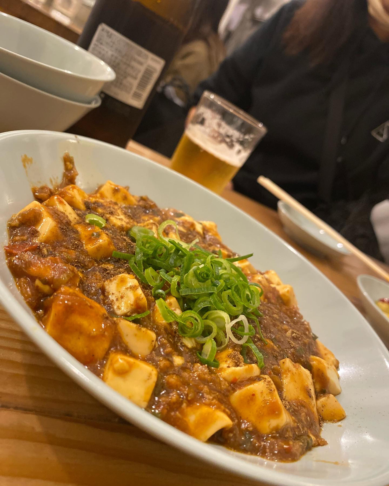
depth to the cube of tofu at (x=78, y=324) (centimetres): 19.3
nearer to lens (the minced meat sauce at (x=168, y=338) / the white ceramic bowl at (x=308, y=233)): minced meat sauce
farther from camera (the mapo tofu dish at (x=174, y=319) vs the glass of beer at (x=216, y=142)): glass of beer
